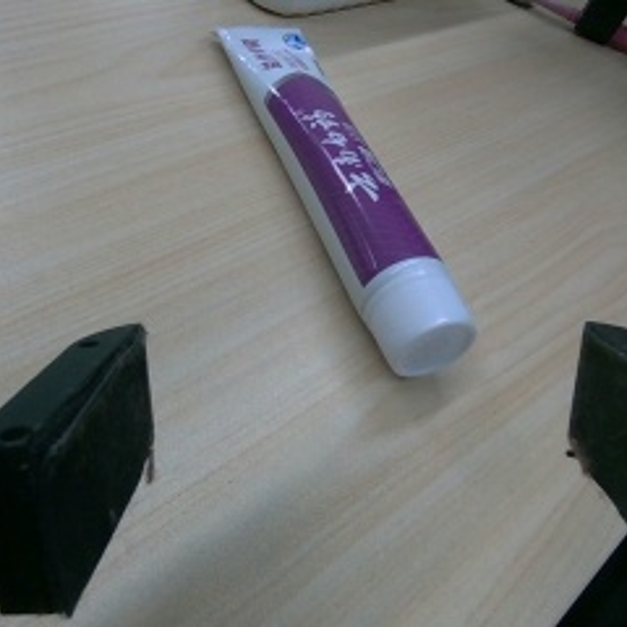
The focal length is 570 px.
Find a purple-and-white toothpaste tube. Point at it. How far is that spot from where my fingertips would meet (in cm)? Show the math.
Where the fingertips would meet: at (367, 351), depth ≈ 11.4 cm
Purple-and-white toothpaste tube: at (340, 197), depth ≈ 18.3 cm
Forward = object depth - fingertip depth = 18.3 - 11.4 = 6.9 cm
Right of the fingertips ≈ -0.3 cm
Down from the fingertips ≈ -4.5 cm
Straight-line distance = sqrt(forward^2 + right^2 + down^2) = sqrt(6.9^2 + (-0.3)^2 + (-4.5)^2) = 8.2 cm
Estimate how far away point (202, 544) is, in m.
0.135
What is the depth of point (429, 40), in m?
0.317
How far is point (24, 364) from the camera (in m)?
0.154
